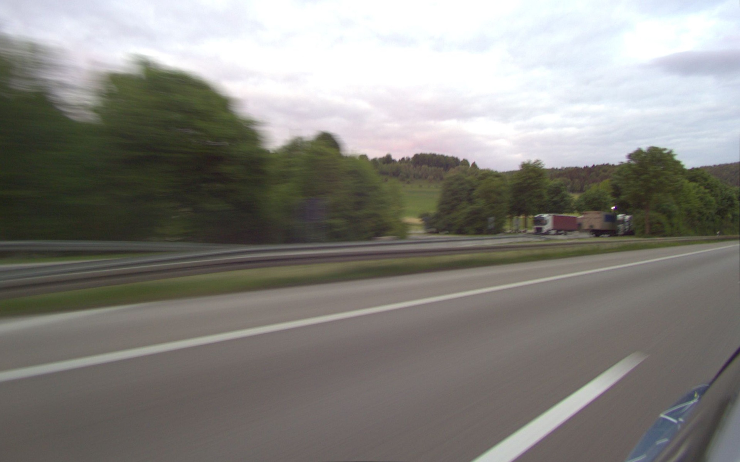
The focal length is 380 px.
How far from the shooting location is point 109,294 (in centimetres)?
731

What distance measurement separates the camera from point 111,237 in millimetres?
20388

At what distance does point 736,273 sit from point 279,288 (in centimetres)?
1494

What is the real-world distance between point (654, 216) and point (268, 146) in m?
49.3

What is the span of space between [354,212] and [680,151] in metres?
41.7

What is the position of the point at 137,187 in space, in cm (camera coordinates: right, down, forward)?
(-1282, -214, 2151)

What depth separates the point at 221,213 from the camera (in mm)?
25678

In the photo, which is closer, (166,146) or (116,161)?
(166,146)

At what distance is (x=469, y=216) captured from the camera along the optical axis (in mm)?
68582

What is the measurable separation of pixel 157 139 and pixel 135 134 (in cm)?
139

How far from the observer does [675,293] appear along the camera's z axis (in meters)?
8.80

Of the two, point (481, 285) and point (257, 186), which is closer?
point (481, 285)

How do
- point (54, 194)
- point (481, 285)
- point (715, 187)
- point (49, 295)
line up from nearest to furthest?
point (49, 295)
point (481, 285)
point (54, 194)
point (715, 187)

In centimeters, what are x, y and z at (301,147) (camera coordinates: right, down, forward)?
(-684, -812, 4094)

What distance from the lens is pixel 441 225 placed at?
239 ft

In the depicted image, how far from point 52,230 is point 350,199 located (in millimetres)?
22970

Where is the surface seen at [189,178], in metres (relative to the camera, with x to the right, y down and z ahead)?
(-11.94, -3.14, 25.98)

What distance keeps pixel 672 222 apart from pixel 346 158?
147 feet

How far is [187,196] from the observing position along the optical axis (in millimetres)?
24037

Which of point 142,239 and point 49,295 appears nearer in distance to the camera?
point 49,295

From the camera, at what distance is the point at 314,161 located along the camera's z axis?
3673 cm

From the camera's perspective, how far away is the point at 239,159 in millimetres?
26722

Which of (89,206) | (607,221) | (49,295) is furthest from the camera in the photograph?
(607,221)
